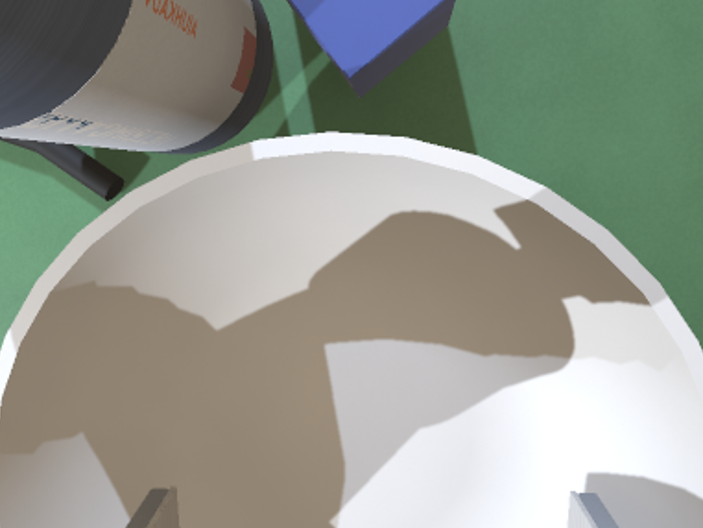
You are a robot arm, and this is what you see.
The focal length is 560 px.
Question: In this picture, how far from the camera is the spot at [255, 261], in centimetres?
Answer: about 12.2 centimetres

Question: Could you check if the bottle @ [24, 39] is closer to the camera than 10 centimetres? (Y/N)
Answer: Y

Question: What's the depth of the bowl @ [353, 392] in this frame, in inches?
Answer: about 5.2 inches

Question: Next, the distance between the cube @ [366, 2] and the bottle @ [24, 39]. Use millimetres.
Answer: about 62 millimetres

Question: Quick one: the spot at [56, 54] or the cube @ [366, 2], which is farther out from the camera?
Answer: the cube @ [366, 2]

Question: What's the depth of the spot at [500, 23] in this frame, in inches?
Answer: about 4.7 inches

